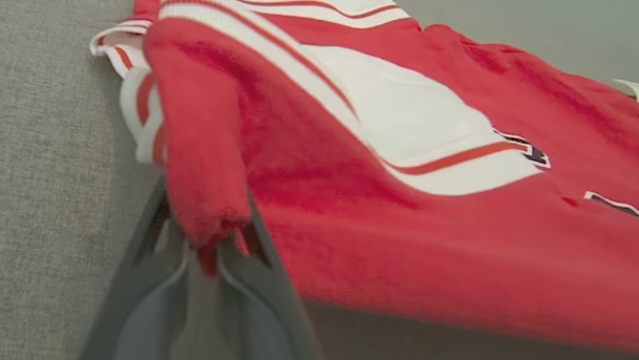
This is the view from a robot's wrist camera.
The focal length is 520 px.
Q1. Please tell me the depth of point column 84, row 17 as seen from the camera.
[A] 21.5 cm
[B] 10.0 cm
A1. [A]

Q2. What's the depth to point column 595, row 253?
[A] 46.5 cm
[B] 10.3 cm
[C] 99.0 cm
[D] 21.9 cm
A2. [D]

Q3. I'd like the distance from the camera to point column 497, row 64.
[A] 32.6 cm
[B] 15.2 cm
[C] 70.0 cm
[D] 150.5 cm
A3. [A]

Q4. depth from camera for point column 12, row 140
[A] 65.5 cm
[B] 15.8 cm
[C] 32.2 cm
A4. [B]

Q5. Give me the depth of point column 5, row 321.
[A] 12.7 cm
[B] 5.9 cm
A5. [A]

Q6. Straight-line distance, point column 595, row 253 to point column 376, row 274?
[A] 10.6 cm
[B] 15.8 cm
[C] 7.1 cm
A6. [A]

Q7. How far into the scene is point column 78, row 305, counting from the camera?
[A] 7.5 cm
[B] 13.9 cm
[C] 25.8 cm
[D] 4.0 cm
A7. [B]

